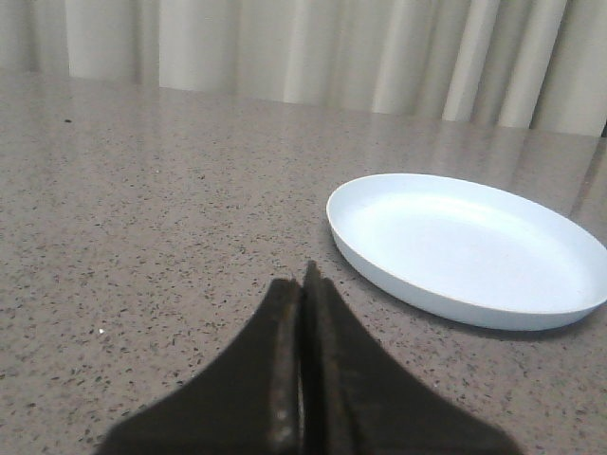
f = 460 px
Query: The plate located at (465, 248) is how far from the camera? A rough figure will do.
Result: 0.33 metres
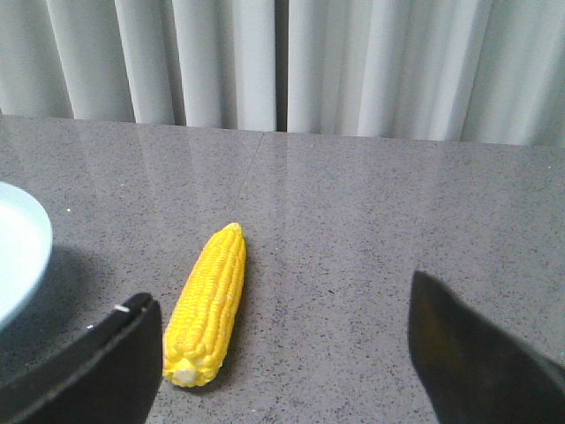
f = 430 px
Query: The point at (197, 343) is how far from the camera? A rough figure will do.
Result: 0.30 metres
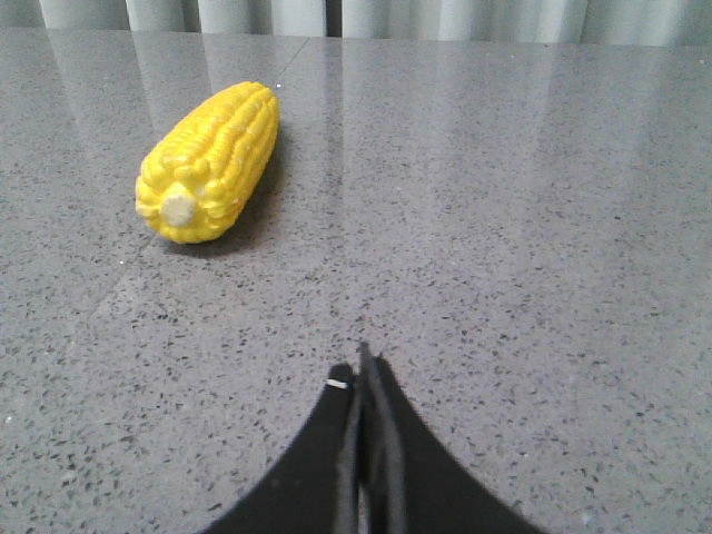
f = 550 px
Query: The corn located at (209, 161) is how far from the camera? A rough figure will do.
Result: 0.24 metres
